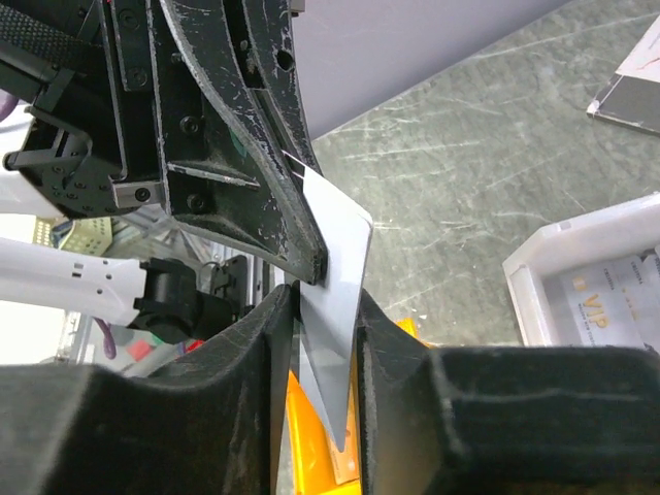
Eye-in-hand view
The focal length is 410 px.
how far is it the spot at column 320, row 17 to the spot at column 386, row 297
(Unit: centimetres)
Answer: 34.6 cm
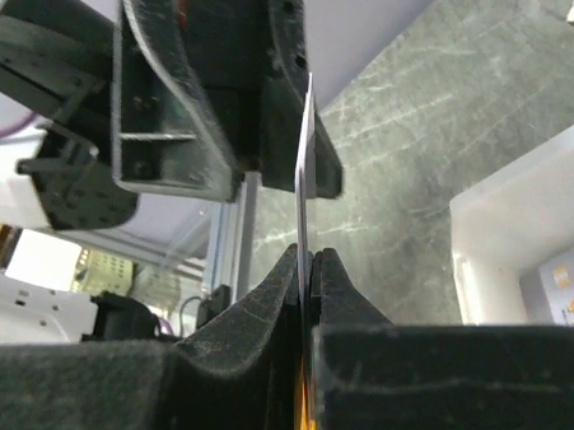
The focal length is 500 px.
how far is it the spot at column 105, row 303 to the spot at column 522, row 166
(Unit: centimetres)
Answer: 43.0 cm
